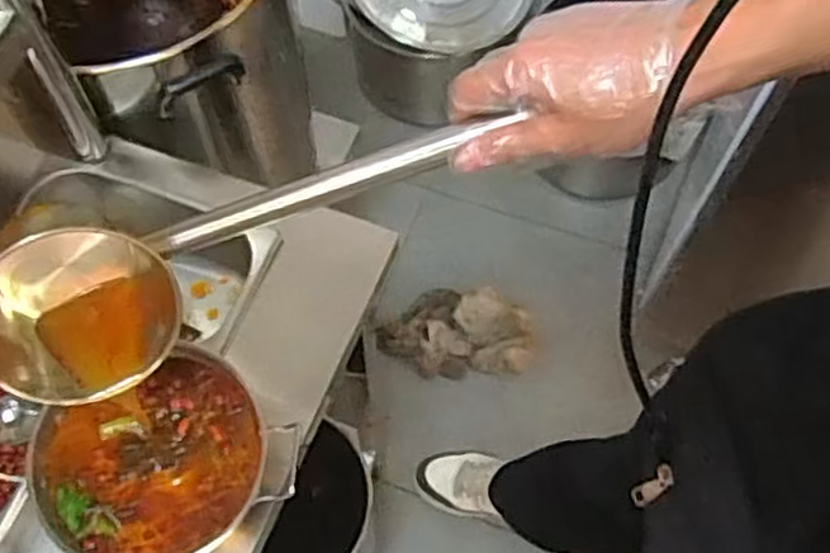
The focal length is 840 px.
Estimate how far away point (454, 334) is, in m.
1.54
